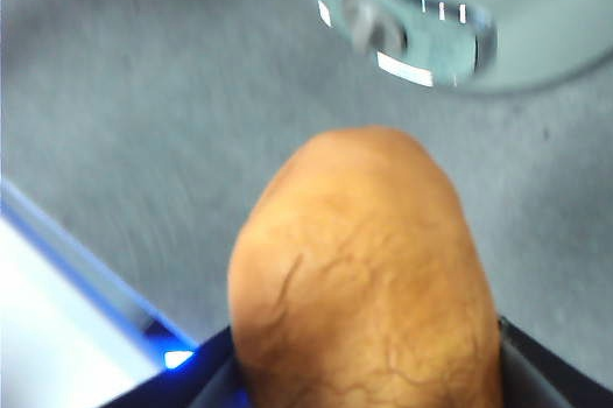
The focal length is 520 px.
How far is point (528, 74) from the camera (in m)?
0.313
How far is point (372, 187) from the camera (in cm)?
9.7
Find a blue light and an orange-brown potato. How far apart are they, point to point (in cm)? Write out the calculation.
Blue light: pixel (70, 331), depth ~ 35.9 cm
Orange-brown potato: pixel (367, 331), depth ~ 8.9 cm
Difference across the image ~ 21.7 cm
Depth difference = 35.9 - 8.9 = 27.0 cm
Total distance = sqrt(difference across the image**2 + depth difference**2) = sqrt(21.7**2 + 27.0**2) = 34.6 cm
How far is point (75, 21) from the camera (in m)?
0.386
